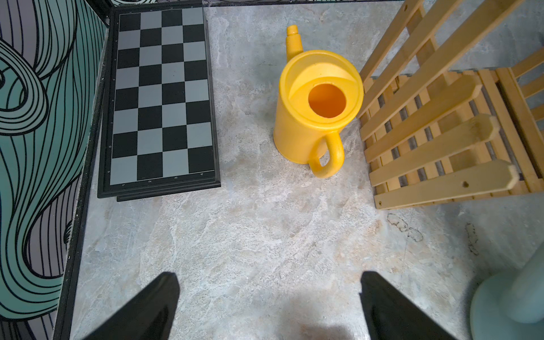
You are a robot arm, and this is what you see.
- Which direction and how far sideways to align the fingertips with the yellow can @ (312, 118)?
- That's 1.8in to the right.
- How far is the chessboard @ (161, 94) from the fingertips, broken down into sideways, up-down and forward-back?
- Travel 6.5in to the left, 2.2in up and 10.0in forward.
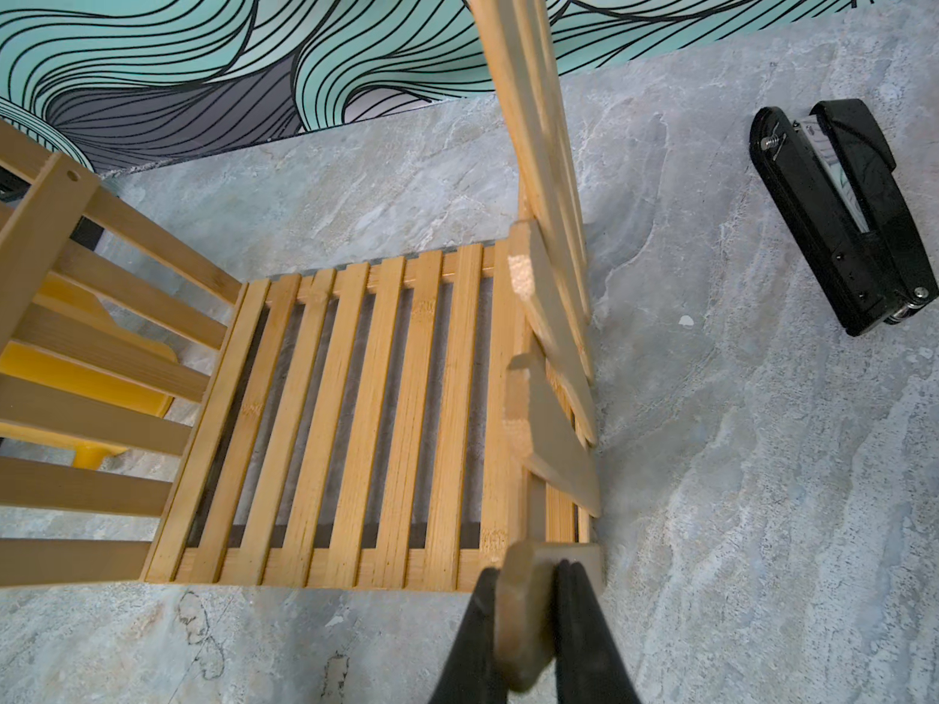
- Which direction and how far sideways to align the fingertips with the black stapler?
- That's 7.1in to the right.
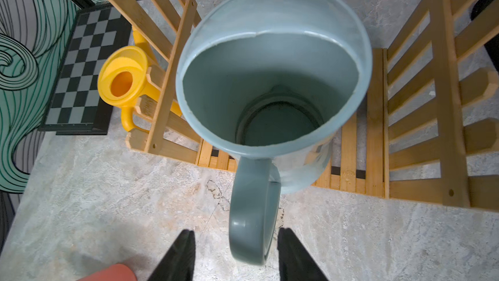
- Which direction and how far sideways to align the fingertips with the wooden shelf rack @ (442, 107)?
- That's 7.1in to the right.
